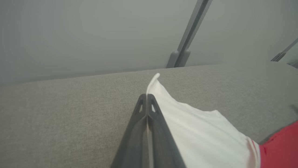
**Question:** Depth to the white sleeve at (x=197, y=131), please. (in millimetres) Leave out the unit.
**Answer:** 154

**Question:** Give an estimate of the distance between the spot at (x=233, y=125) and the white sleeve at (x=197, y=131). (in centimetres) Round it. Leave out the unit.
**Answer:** 7

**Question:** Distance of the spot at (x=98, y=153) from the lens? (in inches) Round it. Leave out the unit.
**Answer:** 5

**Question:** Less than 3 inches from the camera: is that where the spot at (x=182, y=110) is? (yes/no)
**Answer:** No.

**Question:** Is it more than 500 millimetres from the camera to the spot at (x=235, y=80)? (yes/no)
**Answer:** No.

